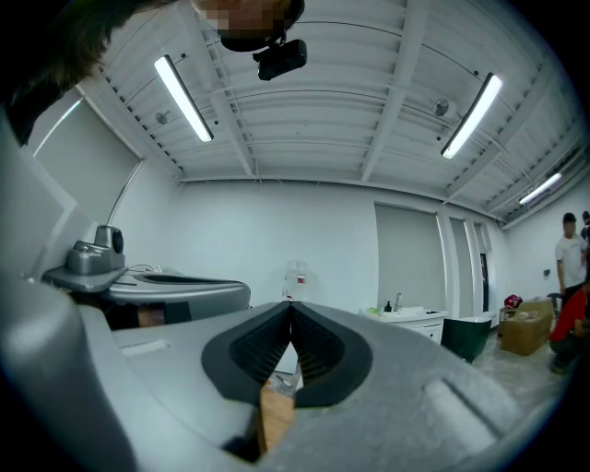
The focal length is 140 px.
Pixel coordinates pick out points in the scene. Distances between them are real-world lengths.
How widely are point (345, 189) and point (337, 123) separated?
3.468 feet

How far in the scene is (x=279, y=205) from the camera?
2.194 metres

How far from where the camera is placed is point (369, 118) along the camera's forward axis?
1.227 m

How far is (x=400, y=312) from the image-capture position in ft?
4.147

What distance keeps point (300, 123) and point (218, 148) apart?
143.3cm

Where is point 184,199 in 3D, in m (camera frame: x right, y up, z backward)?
(-2.281, 0.736, -2.516)

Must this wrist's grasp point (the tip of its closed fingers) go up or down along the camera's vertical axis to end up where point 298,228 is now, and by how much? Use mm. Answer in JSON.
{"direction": "up", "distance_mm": 139}

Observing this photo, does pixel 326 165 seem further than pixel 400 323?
Yes

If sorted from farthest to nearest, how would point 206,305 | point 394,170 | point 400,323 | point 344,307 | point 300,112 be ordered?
point 394,170 → point 344,307 → point 300,112 → point 400,323 → point 206,305

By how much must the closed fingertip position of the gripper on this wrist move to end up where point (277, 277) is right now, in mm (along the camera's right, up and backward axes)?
(-177, -530, -1694)

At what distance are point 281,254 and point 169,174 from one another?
2976 millimetres

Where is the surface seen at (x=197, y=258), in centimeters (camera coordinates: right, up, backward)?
(-153.3, -40.1, -201.5)

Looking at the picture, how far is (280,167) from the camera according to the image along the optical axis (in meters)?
2.251

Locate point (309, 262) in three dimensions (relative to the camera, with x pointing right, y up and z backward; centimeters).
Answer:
(23.3, -37.8, -183.7)

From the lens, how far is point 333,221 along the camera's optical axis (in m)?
2.009

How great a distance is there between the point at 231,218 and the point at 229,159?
3.499ft

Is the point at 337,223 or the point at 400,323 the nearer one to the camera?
the point at 400,323

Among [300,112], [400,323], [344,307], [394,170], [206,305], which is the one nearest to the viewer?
[206,305]

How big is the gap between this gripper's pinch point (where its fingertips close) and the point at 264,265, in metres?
1.850

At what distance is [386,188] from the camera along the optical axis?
1986mm

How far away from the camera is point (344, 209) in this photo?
2.061 m

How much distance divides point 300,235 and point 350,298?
107.6 cm

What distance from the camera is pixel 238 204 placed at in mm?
2290

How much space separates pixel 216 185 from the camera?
99.50 inches

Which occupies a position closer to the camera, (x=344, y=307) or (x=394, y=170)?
(x=344, y=307)

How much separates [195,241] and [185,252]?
0.276 metres

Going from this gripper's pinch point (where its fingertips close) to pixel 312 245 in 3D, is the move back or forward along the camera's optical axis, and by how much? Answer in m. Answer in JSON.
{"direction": "forward", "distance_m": 1.808}
